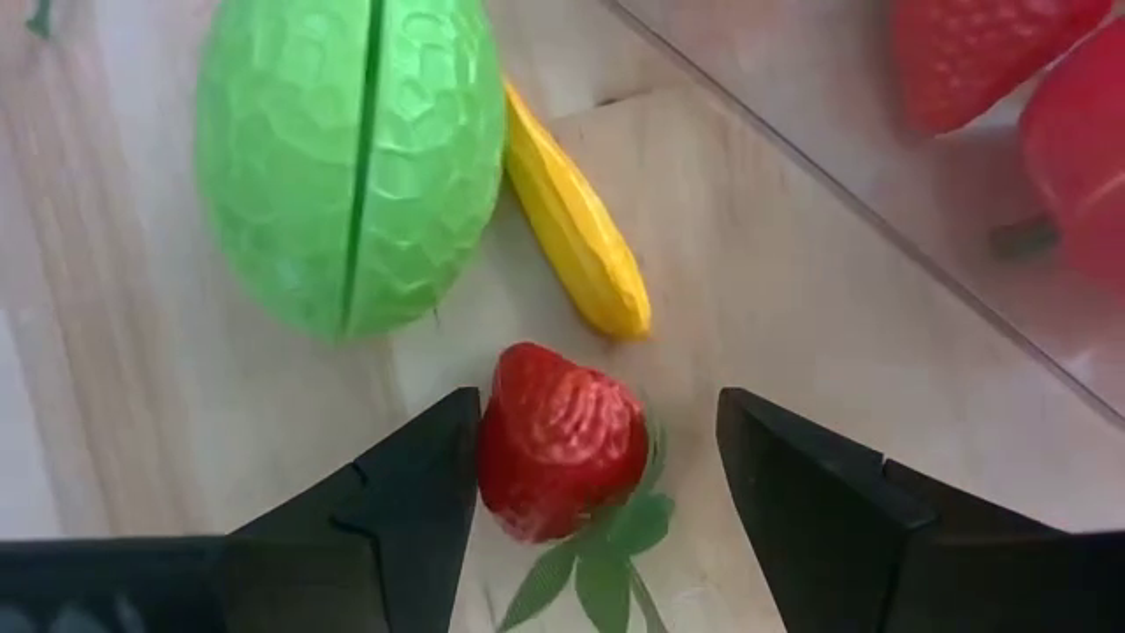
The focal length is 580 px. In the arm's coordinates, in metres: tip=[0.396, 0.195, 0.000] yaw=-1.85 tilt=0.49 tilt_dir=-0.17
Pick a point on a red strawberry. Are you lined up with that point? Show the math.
Red strawberry: at (561, 461)
Where the gripper would land: (615, 412)
Error right in the image ≈ -0.009 m
Error up in the image ≈ -0.008 m
Image right, in the arm's axes = (cos(yaw), sin(yaw)) = (cos(-1.85), sin(-1.85)) = (-0.276, -0.961)
Image up, in the arm's axes = (-sin(yaw), cos(yaw)) = (0.961, -0.276)
Move = error right × image right + error up × image up = -0.009 × (-0.276, -0.961) + (-0.008) × (0.961, -0.276) = (-0.005, 0.011) m
New position = tip + move = (0.396, 0.195) + (-0.005, 0.011) = (0.391, 0.206) m
Length of the move = √((-0.005)² + 0.011²) = 0.012 m
Lined up (within 0.02 m)? 0.012 < 0.02, so yes
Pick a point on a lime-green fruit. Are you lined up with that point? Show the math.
Lime-green fruit: at (352, 159)
Where the gripper would land: (615, 412)
Error right in the image ≈ -0.036 m
Error up in the image ≈ 0.034 m
Image right, in the arm's axes = (cos(yaw), sin(yaw)) = (cos(-1.85), sin(-1.85)) = (-0.276, -0.961)
Image up, in the arm's axes = (-sin(yaw), cos(yaw)) = (0.961, -0.276)
Move = error right × image right + error up × image up = -0.036 × (-0.276, -0.961) + 0.034 × (0.961, -0.276) = (0.043, 0.025) m
New position = tip + move = (0.396, 0.195) + (0.043, 0.025) = (0.439, 0.220) m
Length of the move = √(0.043² + 0.025²) = 0.050 m
Lined up (within 0.02 m)? 0.050 ≥ 0.02, so no
